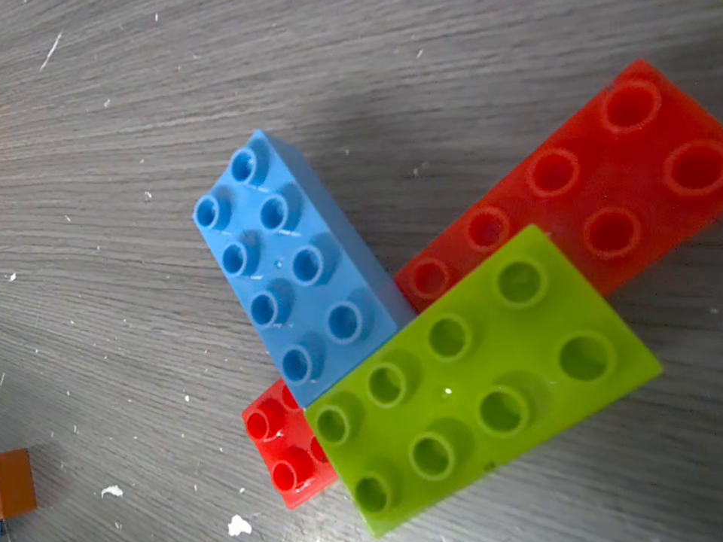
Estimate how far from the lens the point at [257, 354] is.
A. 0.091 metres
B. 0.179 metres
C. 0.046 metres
B
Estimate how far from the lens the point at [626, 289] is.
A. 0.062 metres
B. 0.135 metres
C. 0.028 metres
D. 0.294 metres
B
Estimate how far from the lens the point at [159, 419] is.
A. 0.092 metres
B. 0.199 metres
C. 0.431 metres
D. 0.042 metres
B
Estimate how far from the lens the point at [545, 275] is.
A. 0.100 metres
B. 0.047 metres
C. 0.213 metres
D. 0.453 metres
A
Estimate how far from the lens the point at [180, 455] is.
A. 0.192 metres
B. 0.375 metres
A
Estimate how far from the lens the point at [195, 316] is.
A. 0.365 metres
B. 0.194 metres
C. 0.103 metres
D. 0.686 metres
B
